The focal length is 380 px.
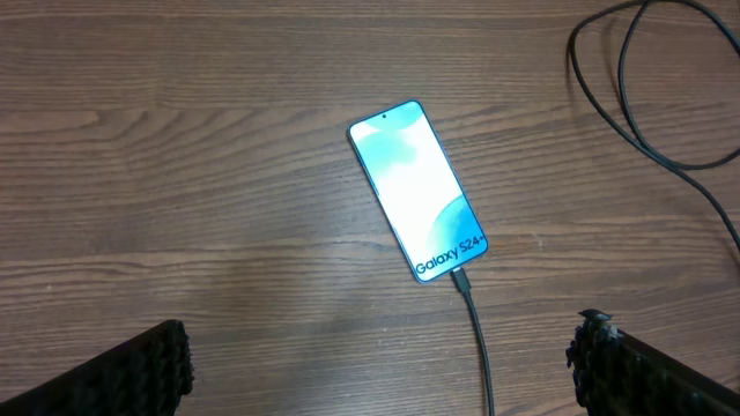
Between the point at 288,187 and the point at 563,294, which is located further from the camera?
the point at 563,294

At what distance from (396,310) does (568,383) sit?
179 millimetres

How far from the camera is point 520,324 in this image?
1.146ft

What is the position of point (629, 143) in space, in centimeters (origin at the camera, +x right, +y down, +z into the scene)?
(27.3, -6.9, 39.2)

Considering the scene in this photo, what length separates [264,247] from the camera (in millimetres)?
326

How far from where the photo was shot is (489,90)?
0.375 m

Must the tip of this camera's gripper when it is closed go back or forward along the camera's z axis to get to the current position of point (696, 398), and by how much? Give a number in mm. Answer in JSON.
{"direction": "back", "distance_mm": 32}

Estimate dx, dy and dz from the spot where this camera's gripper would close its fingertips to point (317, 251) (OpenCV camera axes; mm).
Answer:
(-46, 4, 236)

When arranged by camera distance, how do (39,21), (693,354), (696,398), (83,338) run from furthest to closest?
(693,354)
(39,21)
(83,338)
(696,398)

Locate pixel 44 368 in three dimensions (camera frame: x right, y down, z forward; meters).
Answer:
(-0.255, 0.125, 0.291)

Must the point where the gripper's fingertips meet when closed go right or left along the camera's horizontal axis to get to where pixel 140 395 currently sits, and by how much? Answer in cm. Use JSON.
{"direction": "left", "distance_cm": 4.6}

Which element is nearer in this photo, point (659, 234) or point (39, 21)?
point (39, 21)

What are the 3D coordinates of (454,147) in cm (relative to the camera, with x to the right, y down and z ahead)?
(8.1, -5.9, 36.2)

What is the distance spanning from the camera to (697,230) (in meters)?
0.388

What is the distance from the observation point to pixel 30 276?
29.8 centimetres

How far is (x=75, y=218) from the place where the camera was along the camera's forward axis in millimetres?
307

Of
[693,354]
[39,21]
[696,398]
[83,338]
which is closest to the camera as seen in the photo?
[696,398]

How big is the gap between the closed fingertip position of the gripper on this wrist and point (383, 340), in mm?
249

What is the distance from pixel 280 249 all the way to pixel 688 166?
0.430 m

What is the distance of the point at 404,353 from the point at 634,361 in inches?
10.75

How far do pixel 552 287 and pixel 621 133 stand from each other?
169mm

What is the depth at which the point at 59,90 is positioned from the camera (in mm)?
319

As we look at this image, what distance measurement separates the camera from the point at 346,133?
0.349 m

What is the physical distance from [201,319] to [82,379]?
0.898 feet

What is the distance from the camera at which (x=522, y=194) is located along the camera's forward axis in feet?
1.199

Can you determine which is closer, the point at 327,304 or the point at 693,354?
the point at 327,304

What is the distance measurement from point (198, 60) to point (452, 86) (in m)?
0.240
